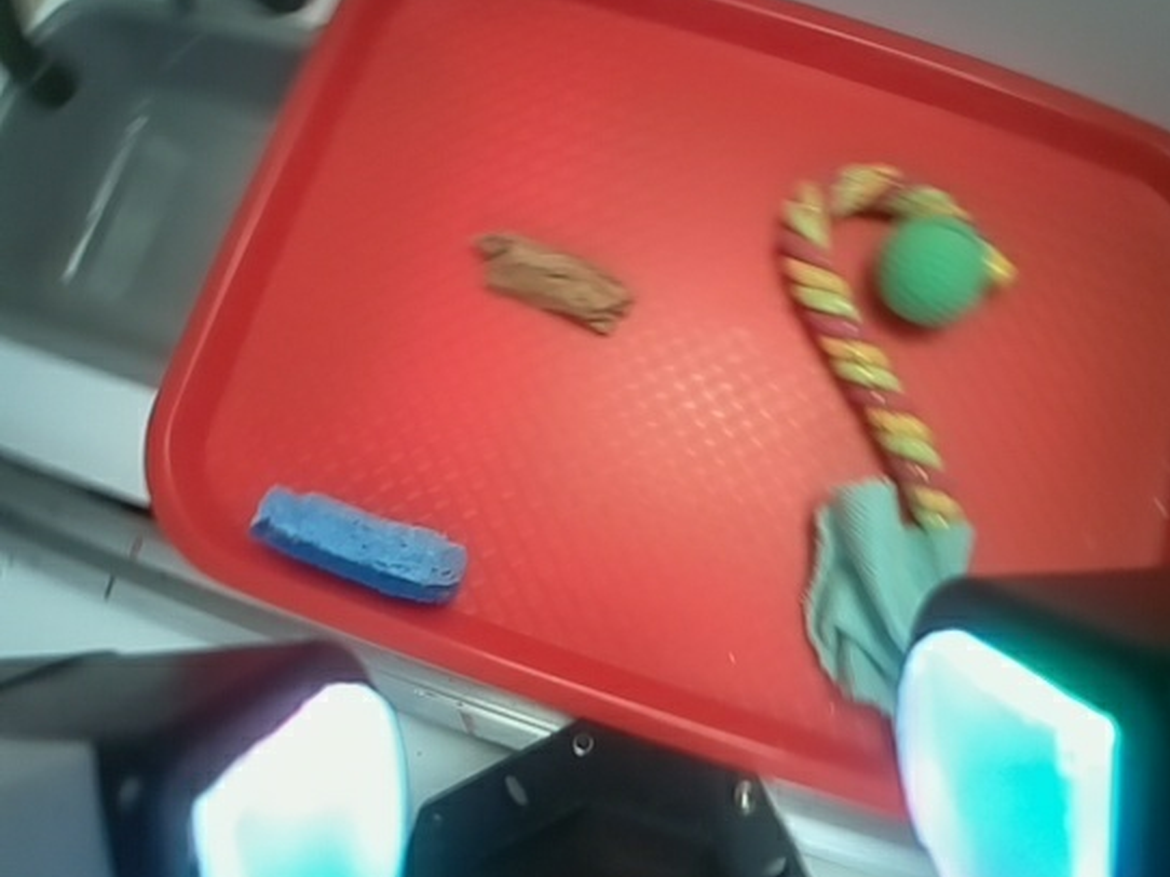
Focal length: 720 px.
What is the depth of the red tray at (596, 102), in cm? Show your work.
Physical size: about 29.5 cm
Edges: (605, 720), (839, 18)
Apparent size = sqrt((839 - 605)^2 + (720 - 18)^2) = 740 px
Distance = focal length * physical size / apparent size = 720 * 29.5 / 740 = 28.7 cm
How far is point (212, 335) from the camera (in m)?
0.267
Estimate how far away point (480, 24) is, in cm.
30.2
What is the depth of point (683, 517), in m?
0.271
